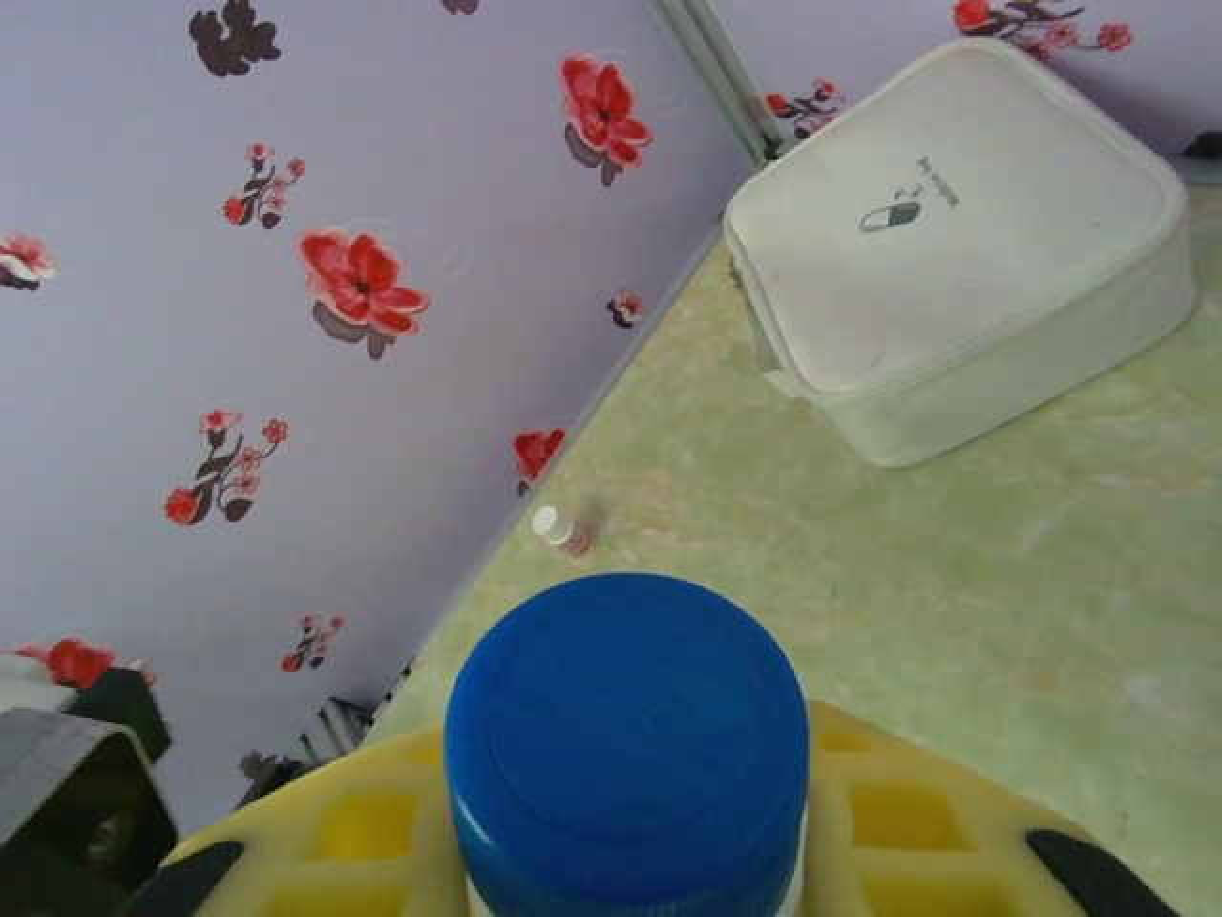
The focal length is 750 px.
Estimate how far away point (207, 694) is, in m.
0.670
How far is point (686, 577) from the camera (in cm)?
55.9
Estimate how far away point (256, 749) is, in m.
0.718
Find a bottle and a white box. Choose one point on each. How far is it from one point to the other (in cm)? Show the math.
Bottle: pixel (554, 526), depth ~ 60.1 cm
White box: pixel (969, 247), depth ~ 43.9 cm
Offset across the image ~ 31.5 cm
Depth offset = 60.1 - 43.9 = 16.2 cm
Straight-line distance = sqrt(offset across the image**2 + depth offset**2) = sqrt(31.5**2 + 16.2**2) = 35.4 cm
